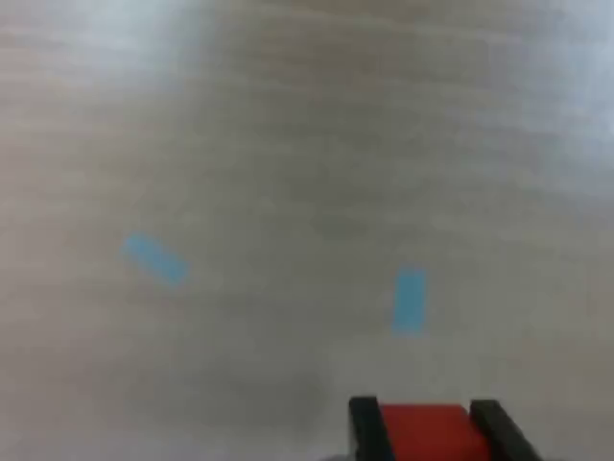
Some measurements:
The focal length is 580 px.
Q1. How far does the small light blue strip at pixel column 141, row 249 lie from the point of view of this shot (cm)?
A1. 20.6 cm

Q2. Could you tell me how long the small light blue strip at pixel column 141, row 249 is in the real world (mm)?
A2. 24 mm

